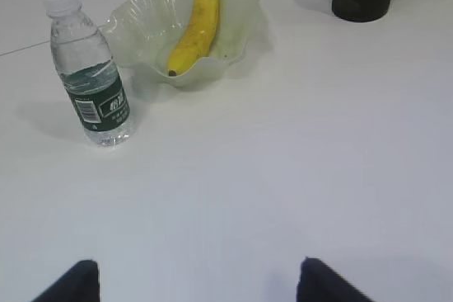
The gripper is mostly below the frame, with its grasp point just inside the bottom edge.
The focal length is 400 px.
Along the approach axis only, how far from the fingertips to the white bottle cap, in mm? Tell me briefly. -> The white bottle cap: 287 mm.
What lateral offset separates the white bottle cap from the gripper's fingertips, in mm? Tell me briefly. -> Close to 120 mm left.
